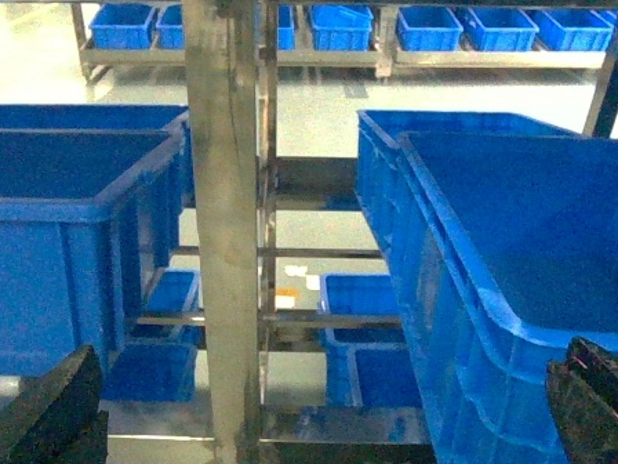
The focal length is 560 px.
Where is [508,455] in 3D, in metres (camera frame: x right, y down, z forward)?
(0.119, 0.134, 0.341)

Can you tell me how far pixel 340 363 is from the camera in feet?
3.354

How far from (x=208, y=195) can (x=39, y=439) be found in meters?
0.267

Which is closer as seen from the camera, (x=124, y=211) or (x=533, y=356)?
(x=533, y=356)

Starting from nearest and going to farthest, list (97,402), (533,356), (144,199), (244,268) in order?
1. (97,402)
2. (533,356)
3. (244,268)
4. (144,199)

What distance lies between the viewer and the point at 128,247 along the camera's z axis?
53.4cm

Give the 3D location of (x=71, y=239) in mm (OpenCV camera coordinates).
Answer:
(-197, 6, 451)

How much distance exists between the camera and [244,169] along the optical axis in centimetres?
32.8

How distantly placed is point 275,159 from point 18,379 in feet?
2.313

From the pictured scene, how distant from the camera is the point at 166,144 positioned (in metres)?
0.687

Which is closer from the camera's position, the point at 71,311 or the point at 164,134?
the point at 71,311

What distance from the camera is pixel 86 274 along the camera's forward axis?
0.465m

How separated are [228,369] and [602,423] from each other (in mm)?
348

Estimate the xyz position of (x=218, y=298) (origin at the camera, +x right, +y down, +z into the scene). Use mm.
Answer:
(-62, 46, 378)

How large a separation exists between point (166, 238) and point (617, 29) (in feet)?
2.847

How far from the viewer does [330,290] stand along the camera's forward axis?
4.208 ft

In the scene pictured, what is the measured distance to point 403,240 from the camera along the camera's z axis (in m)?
0.615

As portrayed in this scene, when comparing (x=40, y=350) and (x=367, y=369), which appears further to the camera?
(x=367, y=369)

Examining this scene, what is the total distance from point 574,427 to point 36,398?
89 millimetres

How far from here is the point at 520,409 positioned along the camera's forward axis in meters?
0.325

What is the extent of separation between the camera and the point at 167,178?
704mm

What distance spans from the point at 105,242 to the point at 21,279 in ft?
0.251

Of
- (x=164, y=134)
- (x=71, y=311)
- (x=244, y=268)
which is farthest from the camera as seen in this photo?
(x=164, y=134)
